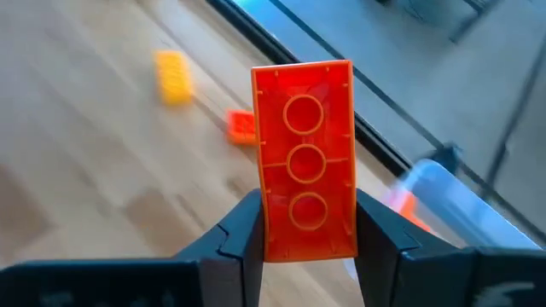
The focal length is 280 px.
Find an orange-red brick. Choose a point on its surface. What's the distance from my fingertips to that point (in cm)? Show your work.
Where the fingertips would meet: at (304, 201), depth: about 10.9 cm
Orange-red brick: at (304, 153), depth: about 9.1 cm
Forward = object depth - fingertip depth = 9.1 - 10.9 = -1.8 cm
Right of the fingertips: about -0.2 cm
Down from the fingertips: about -1.9 cm
Total distance = sqrt(forward^2 + right^2 + down^2) = sqrt((-1.8)^2 + (-0.2)^2 + (-1.9)^2) = 2.6 cm
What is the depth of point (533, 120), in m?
1.967
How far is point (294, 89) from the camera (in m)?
0.091
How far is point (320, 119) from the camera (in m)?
0.089
